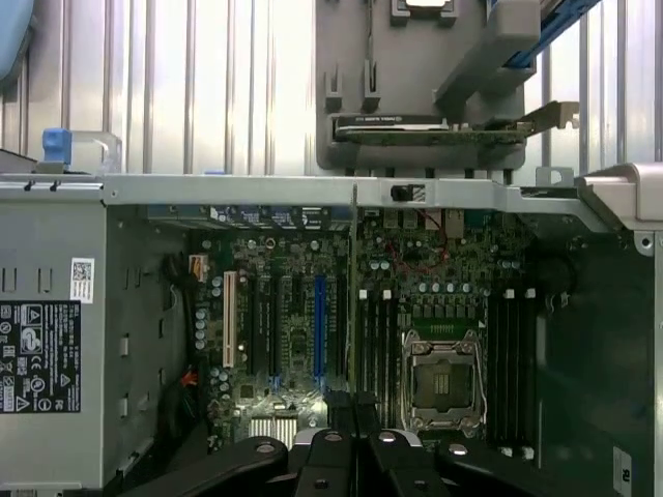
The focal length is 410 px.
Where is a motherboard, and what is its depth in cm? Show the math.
Position in the image: (418, 274)
Edges: (195, 333), (490, 320)
Apparent size = √((490 - 195)² + (333 - 320)²) = 295 px
True size ≈ 27.5 cm
Distance = focal length · true size / apparent size = 410 · 27.5 / 295 = 38.2 cm
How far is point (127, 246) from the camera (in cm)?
25.9
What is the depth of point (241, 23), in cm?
40.1
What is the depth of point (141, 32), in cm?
39.6
